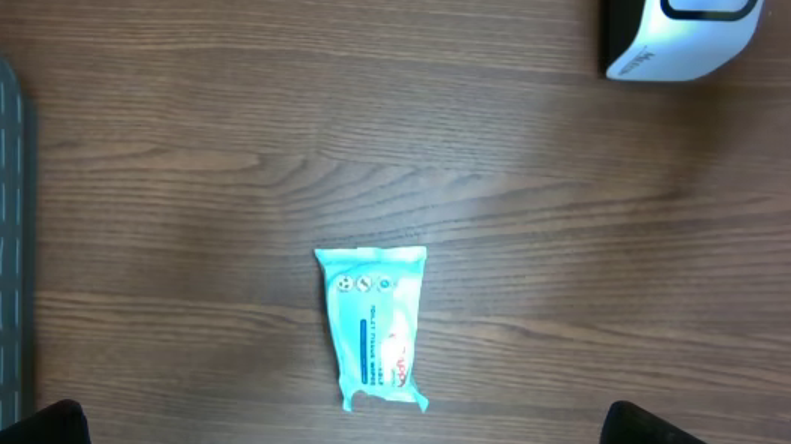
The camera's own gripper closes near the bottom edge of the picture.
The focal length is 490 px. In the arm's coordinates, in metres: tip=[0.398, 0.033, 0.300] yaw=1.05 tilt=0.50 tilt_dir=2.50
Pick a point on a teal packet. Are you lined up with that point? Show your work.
Teal packet: at (371, 276)
Spot straight below the gripper: (309, 311)
Error right in the image: about 0.047 m
Error up in the image: about 0.029 m
Image right, in the arm's axes = (cos(yaw), sin(yaw)) = (cos(1.05), sin(1.05)) = (0.498, 0.867)
Image up, in the arm's axes = (-sin(yaw), cos(yaw)) = (-0.867, 0.498)
Move = error right * image right + error up * image up = 0.047 * (0.498, 0.867) + 0.029 * (-0.867, 0.498) = (-0.002, 0.055) m
Goal = tip + move = (0.398, 0.033) + (-0.002, 0.055) = (0.396, 0.088) m
Distance to move = sqrt((-0.002)^2 + 0.055^2) = 0.055 m
Lined up (within 0.02 m)? 0.055 >= 0.02, so no
